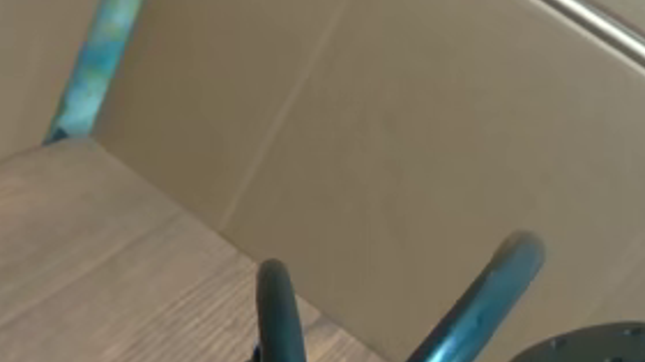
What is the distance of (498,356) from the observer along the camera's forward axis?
0.81 meters

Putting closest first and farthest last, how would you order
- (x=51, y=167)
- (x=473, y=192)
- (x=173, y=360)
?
(x=173, y=360) → (x=473, y=192) → (x=51, y=167)

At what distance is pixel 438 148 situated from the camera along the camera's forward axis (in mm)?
765

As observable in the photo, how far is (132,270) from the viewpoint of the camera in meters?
0.79

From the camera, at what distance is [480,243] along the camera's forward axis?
777mm

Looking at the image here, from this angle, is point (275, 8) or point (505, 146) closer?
point (505, 146)

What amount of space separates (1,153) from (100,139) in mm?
150

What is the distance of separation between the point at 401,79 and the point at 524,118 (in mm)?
127

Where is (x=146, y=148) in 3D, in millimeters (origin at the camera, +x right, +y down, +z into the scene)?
(-217, -39, 921)

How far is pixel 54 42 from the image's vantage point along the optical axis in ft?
2.55

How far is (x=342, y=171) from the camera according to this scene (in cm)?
81.7

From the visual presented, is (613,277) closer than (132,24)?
Yes

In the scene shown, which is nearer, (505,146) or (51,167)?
(505,146)

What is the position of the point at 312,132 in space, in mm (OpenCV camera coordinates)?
(-12, -52, 819)

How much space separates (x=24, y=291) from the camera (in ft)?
2.28

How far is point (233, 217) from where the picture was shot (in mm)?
895

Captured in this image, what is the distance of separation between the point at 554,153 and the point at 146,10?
477mm

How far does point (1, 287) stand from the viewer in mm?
686

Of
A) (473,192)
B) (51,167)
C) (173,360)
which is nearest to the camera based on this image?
(173,360)

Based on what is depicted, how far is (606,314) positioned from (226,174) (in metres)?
0.44

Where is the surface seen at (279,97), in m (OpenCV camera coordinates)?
(-0.047, -0.090, 0.822)

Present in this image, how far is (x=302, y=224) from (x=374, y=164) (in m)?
0.12

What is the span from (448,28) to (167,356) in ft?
1.36
